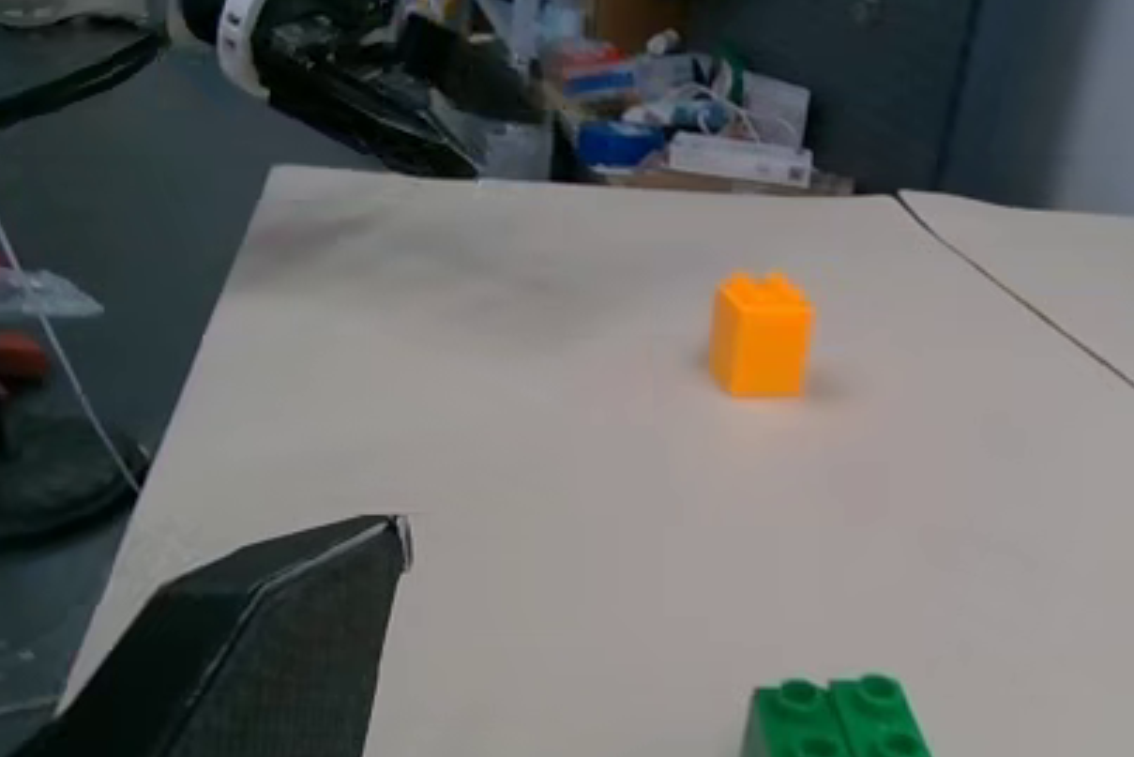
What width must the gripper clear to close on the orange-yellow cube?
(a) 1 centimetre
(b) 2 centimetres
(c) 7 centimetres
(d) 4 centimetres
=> d
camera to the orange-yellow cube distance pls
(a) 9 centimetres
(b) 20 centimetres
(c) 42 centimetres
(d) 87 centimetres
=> c
